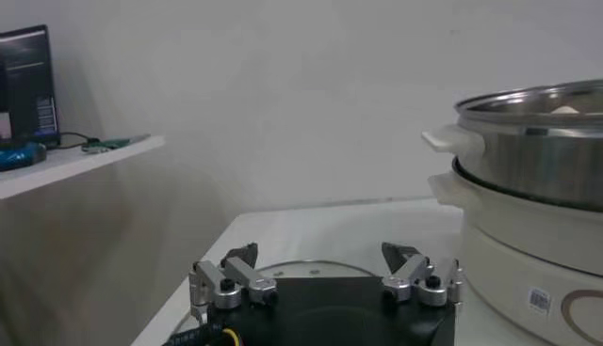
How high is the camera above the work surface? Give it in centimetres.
The lens's height over the work surface is 26.8 cm.
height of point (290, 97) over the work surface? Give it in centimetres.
Relative to the work surface, the height of point (290, 97) is 24.6 cm.
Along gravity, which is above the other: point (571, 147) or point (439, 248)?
The one that's higher is point (571, 147).
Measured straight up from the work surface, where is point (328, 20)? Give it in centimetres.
Measured up from the work surface, point (328, 20) is at 38.4 cm.
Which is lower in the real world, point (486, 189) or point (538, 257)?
Of point (486, 189) and point (538, 257), point (538, 257) is lower.
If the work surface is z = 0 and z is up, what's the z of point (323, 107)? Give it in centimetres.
Point (323, 107) is 21.8 cm above the work surface.
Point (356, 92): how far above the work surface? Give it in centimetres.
Point (356, 92) is 23.8 cm above the work surface.
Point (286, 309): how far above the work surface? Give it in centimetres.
Point (286, 309) is 18.2 cm above the work surface.
